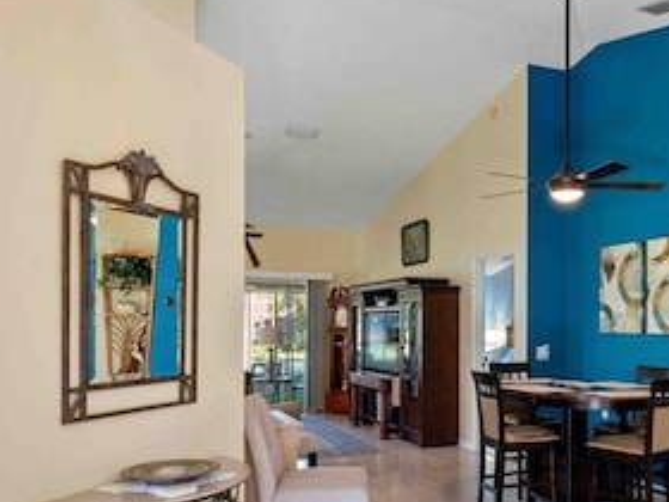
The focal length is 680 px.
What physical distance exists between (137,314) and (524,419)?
3.27 m

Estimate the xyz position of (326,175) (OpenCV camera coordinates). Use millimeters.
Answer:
(-49, -901, 8694)

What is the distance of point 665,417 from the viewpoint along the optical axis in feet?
12.3

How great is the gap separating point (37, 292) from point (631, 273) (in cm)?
454

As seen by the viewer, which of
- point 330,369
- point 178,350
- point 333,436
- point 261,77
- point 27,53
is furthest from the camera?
point 330,369

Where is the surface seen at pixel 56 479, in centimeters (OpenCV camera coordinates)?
(-80, 68, 204)

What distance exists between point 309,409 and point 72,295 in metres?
8.70

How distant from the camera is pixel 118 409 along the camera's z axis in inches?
88.5

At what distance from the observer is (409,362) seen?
7.47 metres

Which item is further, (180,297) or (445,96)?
(445,96)

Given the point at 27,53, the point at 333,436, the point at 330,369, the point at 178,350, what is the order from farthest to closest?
the point at 330,369
the point at 333,436
the point at 178,350
the point at 27,53

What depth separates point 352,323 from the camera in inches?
379

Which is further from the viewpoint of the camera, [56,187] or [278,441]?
[278,441]

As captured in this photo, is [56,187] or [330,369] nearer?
[56,187]

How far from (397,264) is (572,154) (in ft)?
11.1

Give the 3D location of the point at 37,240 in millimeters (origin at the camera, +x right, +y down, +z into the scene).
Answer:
(-825, -17, 2059)

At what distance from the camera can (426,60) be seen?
6312 mm

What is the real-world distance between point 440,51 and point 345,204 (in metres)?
3.68

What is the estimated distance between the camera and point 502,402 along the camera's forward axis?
4335mm

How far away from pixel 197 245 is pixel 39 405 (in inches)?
33.2

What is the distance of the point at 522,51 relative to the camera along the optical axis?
608 cm

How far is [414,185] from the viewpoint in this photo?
28.5ft

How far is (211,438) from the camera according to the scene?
2671mm
